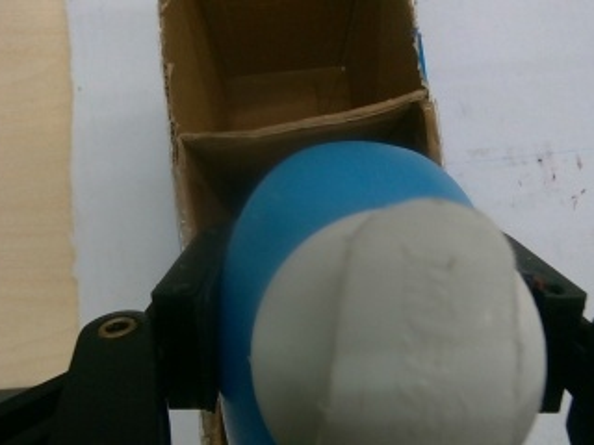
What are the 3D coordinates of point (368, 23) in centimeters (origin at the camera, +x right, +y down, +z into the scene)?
(4.0, -11.1, 22.3)

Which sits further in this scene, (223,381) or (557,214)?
(557,214)

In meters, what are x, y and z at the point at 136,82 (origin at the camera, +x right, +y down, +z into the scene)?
(-0.131, -0.115, 0.332)

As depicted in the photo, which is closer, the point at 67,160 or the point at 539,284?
the point at 539,284

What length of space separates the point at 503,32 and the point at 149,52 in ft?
0.956

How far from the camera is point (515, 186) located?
0.312m

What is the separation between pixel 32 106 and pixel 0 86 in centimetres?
3.3

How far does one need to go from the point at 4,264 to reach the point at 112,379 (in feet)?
1.129

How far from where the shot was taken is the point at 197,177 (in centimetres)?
16.8

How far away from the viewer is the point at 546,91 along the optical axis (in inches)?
12.52

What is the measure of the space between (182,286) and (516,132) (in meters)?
0.322

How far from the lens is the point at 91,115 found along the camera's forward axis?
332 mm

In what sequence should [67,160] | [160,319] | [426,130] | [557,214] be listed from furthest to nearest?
[67,160]
[557,214]
[426,130]
[160,319]

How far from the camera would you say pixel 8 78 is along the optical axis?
343 millimetres

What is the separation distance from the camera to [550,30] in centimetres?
32.2

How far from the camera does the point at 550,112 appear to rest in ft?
1.038

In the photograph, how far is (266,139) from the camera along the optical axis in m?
0.156
